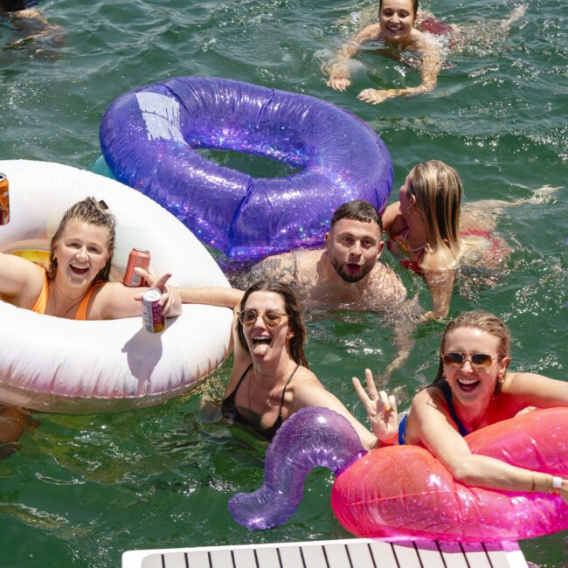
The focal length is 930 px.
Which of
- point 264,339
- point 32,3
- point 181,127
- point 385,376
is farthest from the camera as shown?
point 32,3

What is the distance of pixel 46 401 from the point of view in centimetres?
504

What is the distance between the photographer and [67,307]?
210 inches

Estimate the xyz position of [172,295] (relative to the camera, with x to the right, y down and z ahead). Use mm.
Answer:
(-631, 67, 5258)

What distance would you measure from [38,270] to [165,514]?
1.57 meters

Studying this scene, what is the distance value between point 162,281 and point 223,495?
1.20 metres

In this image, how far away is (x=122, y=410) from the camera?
17.1ft

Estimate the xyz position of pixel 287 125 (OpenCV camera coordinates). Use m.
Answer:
(0.03, -1.24, 7.25)

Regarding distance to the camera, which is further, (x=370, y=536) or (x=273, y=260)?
(x=273, y=260)

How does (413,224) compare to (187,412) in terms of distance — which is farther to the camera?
(413,224)

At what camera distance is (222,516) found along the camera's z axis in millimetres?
4824

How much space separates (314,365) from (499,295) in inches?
59.4

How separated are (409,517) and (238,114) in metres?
4.12

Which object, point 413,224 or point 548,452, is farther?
point 413,224

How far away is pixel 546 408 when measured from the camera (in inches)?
168

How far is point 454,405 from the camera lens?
444 centimetres

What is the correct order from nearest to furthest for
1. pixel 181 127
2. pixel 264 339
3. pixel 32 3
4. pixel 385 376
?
pixel 264 339 < pixel 385 376 < pixel 181 127 < pixel 32 3

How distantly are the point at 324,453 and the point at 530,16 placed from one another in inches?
286

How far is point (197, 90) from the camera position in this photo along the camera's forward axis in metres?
7.25

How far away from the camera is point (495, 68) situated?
9.23 m

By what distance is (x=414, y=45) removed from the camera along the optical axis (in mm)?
9352

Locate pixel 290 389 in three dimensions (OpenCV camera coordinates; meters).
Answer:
(0.03, 0.55, 4.82)

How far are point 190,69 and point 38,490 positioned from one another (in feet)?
17.5
